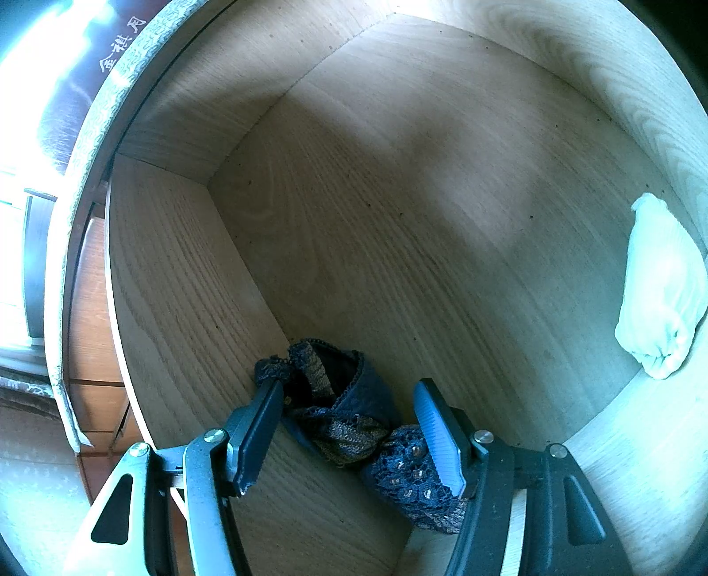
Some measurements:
### Looking at this photo, what's the depth of point (529, 482)?
a. 0.058 m
b. 0.035 m
c. 0.013 m
d. 0.021 m
a. 0.058 m

### Need depth of point (548, 487) from the camera.
a. 0.050 m
b. 0.026 m
a. 0.050 m

### Find the distance between point (548, 487) and point (529, 482).
0.009 m

